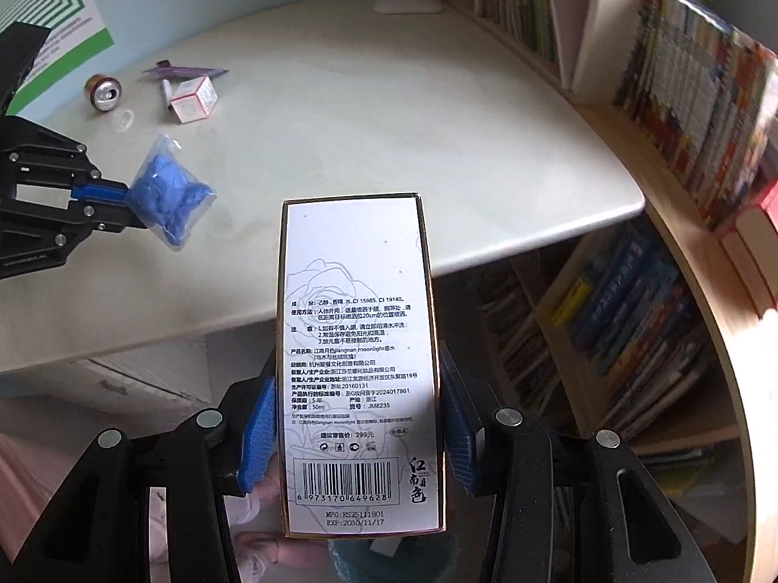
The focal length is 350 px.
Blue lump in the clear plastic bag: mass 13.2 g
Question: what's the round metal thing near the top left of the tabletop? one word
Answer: Can

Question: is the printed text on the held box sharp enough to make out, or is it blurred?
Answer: The larger text and barcode digits are readable, though the finest print is a bit soft.

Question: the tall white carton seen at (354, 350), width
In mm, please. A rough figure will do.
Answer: 47

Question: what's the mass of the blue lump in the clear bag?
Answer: The blue lump in the clear bag has a mass of 13.2 g.

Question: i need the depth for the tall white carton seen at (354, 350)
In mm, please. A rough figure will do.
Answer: 100

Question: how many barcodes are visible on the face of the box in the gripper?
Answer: Just one

